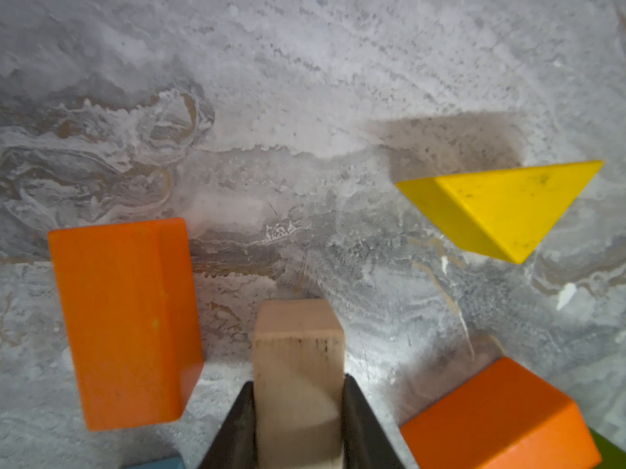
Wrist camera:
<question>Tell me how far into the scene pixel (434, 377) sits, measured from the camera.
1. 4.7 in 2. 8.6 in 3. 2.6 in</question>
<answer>1.</answer>
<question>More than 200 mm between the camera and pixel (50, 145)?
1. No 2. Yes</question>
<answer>1.</answer>
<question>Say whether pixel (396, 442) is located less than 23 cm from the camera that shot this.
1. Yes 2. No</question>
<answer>1.</answer>
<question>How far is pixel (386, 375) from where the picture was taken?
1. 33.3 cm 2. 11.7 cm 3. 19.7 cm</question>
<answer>2.</answer>
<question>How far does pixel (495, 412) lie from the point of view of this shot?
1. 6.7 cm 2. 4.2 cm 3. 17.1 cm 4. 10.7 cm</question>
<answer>4.</answer>
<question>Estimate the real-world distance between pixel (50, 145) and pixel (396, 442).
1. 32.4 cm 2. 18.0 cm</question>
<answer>2.</answer>
